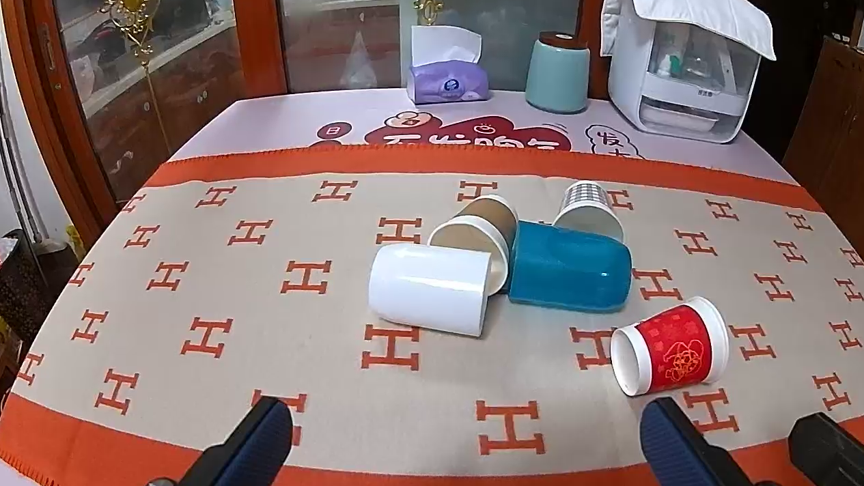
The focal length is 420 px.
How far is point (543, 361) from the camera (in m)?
0.326
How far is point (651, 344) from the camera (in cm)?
27.4
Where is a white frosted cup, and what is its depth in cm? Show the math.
Pixel: (436, 287)
Opposite edges: (369, 279), (487, 295)
Apparent size = √((487 - 369)² + (295 - 279)²) = 119 px
Actual size ≈ 9.1 cm
Depth = focal length · actual size / apparent size = 420 · 9.1 / 119 = 32.1 cm
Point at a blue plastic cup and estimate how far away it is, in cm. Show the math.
Pixel: (568, 269)
Opposite edges: (566, 308), (576, 230)
Apparent size = √((576 - 566)² + (308 - 230)²) = 79 px
Actual size ≈ 6.7 cm
Depth = focal length · actual size / apparent size = 420 · 6.7 / 79 = 35.6 cm
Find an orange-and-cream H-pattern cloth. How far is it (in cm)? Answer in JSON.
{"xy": [447, 460], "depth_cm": 26.6}
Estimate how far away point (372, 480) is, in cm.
25.2
